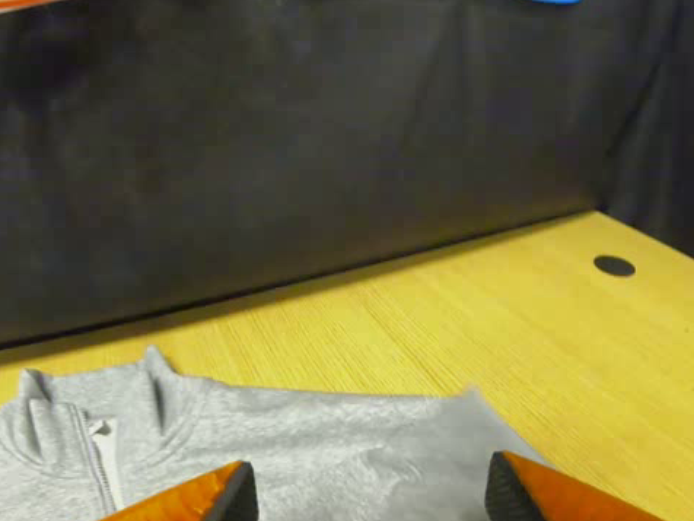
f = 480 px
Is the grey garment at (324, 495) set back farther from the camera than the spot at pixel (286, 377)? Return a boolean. False
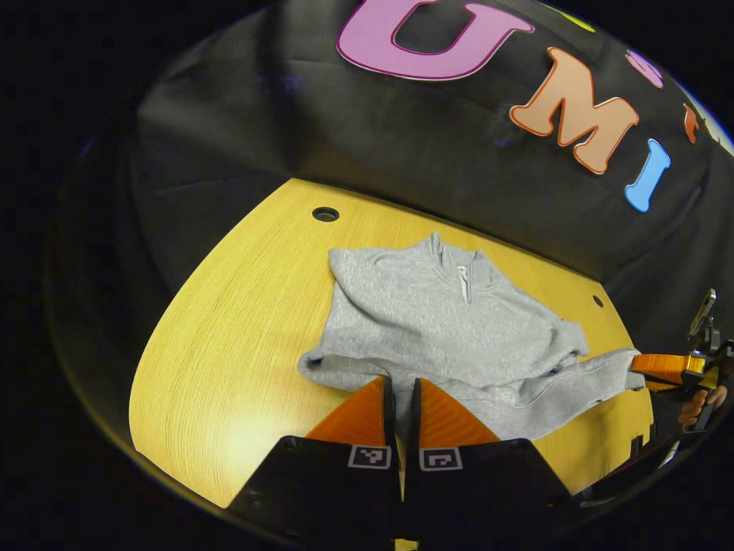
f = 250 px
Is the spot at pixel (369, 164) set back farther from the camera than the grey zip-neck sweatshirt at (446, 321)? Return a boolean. True
